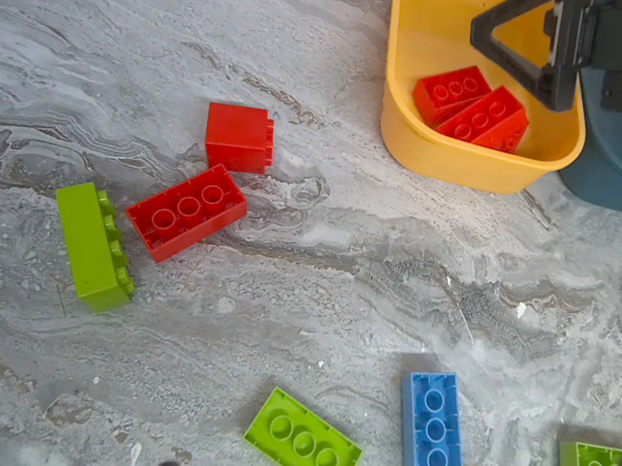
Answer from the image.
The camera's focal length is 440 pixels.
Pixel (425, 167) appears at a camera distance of 334 millimeters.
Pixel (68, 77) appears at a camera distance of 354 millimeters.
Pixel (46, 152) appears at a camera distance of 331 millimeters.
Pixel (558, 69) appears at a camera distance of 188 millimeters.
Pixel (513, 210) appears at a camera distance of 355 millimeters.
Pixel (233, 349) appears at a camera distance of 295 millimeters.
